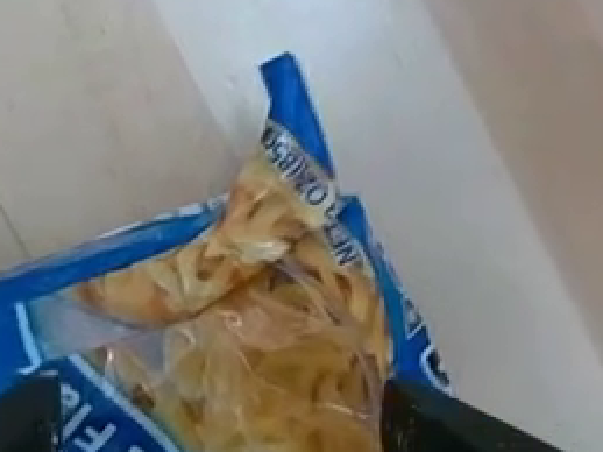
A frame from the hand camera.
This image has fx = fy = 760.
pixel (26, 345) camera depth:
4.2 in
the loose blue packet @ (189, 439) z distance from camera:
4.4 in
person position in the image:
Not in view
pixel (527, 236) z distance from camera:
5.1 in
